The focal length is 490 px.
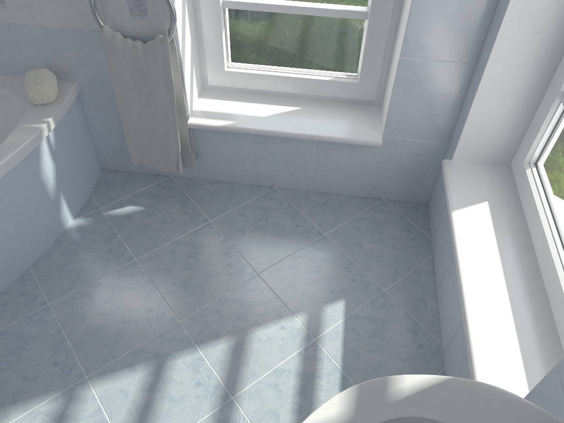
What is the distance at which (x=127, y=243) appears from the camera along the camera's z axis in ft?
6.30

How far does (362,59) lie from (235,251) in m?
0.88

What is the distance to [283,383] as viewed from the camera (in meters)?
1.55

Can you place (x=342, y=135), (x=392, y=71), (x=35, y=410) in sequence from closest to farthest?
(x=35, y=410) → (x=392, y=71) → (x=342, y=135)

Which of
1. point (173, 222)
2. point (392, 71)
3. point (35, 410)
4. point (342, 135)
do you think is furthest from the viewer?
point (173, 222)

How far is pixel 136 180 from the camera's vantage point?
7.10 feet

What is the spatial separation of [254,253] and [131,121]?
27.7 inches

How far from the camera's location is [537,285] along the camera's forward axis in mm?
1420

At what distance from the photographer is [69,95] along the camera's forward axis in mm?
1828

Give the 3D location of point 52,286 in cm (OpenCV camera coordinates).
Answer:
(-84, 27, 177)

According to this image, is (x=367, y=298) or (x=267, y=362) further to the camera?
(x=367, y=298)

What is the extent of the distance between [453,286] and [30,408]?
1370 millimetres

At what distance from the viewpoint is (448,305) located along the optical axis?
5.34 feet

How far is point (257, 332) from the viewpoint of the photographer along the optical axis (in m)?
1.67

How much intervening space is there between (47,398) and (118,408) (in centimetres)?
22

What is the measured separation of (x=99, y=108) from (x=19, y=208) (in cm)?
52

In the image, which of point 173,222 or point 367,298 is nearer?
point 367,298

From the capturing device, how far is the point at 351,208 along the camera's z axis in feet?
6.81

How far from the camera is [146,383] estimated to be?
5.05ft

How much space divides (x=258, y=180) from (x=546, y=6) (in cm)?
122

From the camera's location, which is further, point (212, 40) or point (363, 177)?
point (363, 177)

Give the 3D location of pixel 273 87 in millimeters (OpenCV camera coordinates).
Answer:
(-35, -507, 2004)

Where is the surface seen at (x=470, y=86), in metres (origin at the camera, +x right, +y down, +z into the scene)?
(0.64, -0.42, 1.66)
